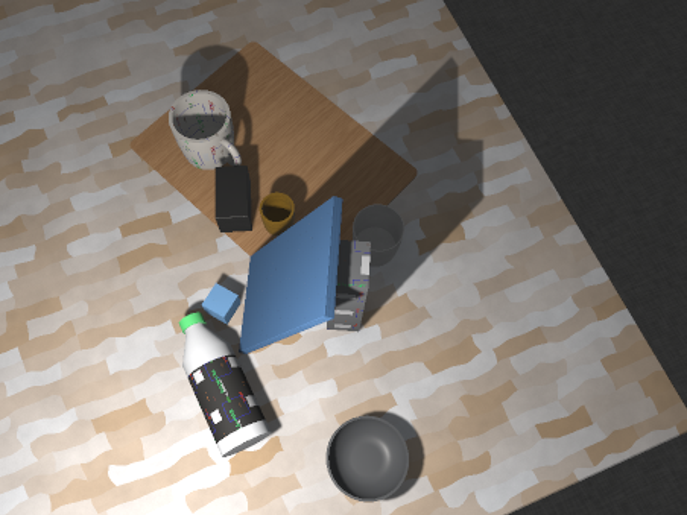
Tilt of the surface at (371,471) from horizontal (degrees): 1 degree
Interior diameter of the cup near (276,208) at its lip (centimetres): 4 cm
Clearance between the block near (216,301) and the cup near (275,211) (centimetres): 10 cm
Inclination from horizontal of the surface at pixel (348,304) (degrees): 90 degrees
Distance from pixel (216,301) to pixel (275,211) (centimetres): 15 cm
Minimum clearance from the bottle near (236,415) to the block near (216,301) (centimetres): 1 cm
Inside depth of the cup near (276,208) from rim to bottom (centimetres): 4 cm
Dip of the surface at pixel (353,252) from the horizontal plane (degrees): 0 degrees
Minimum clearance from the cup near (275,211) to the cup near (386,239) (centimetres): 8 cm
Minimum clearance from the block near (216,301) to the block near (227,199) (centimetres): 8 cm
